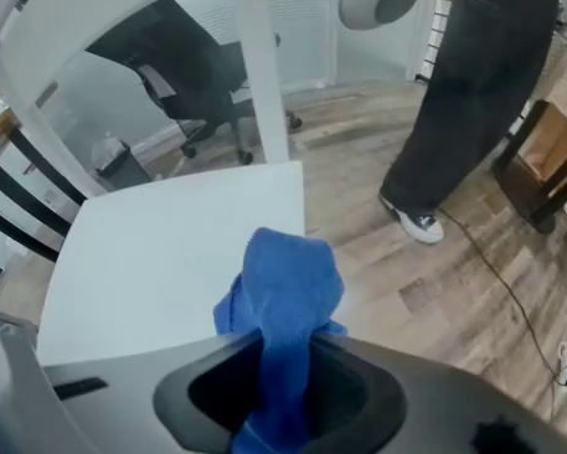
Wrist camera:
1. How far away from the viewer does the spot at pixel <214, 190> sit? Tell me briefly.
Somewhere near 20.4 centimeters.
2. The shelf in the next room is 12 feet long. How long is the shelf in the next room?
12 feet
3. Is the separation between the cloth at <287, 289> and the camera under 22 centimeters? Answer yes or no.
Yes
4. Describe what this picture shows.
A gripper holds a blue cloth above a white chair in a room with a wood-look floor, with a black office chair in the background and a person in dark trousers standing to the right.
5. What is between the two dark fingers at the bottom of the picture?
A blue cloth is held between the two dark fingers.
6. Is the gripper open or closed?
Closed on the cloth
